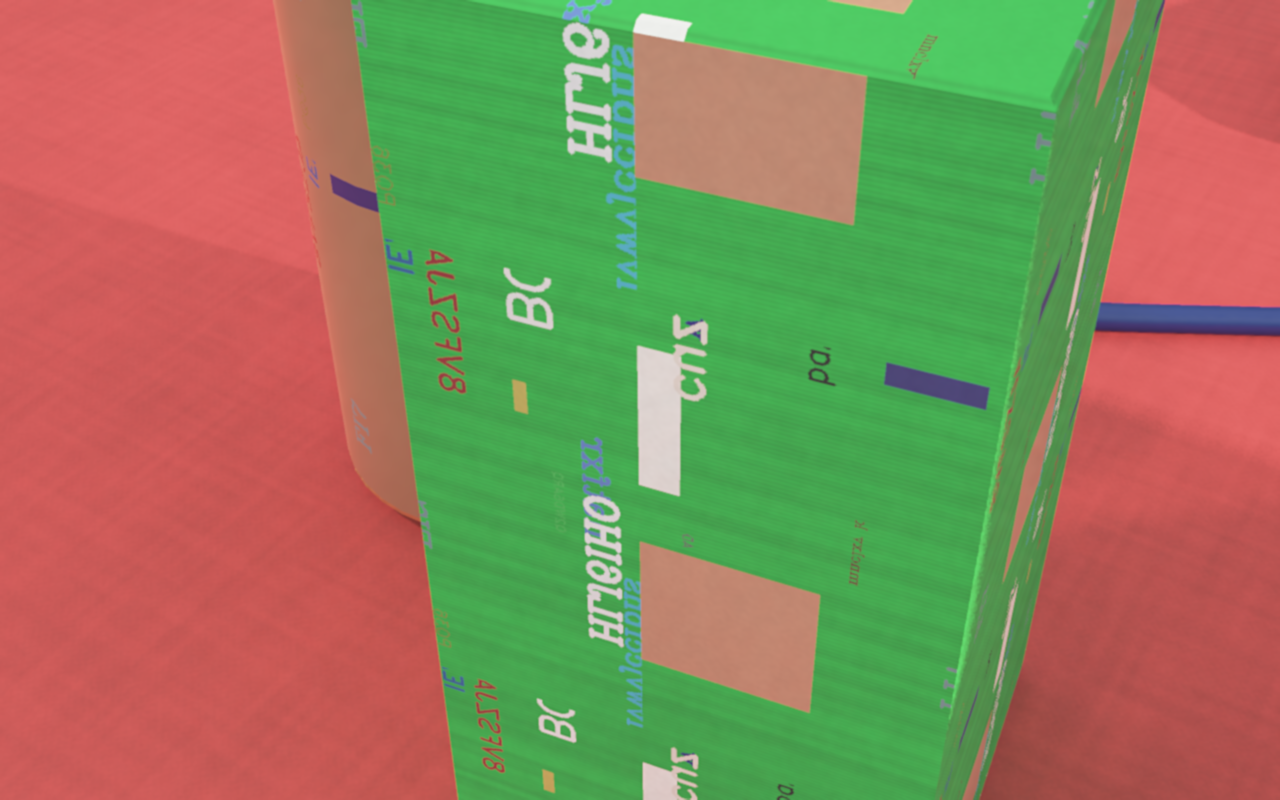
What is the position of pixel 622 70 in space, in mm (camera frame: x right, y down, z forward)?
(-2, -28, 137)

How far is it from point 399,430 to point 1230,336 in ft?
0.623

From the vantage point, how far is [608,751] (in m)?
0.198

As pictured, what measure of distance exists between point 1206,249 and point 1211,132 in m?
0.058

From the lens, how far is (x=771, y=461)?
158 millimetres

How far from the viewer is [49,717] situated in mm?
280

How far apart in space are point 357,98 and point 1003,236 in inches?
5.76

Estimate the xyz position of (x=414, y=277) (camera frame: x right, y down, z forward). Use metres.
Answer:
(-0.023, -0.012, 0.162)

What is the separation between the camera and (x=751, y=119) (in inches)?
5.31

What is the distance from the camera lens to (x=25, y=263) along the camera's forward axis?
388mm

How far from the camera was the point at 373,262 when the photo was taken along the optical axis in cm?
27.4

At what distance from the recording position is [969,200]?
131 millimetres

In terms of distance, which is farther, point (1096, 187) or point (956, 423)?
point (1096, 187)

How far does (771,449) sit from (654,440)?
13 millimetres

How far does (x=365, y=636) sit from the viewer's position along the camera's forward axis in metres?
0.294

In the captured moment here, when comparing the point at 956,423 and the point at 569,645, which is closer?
the point at 956,423

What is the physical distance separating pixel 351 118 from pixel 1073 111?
14.8cm

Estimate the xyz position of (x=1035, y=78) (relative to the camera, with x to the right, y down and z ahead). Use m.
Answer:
(0.031, -0.025, 0.126)

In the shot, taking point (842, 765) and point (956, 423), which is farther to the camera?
point (842, 765)

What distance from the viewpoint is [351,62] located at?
24.9cm

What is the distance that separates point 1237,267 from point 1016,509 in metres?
0.225
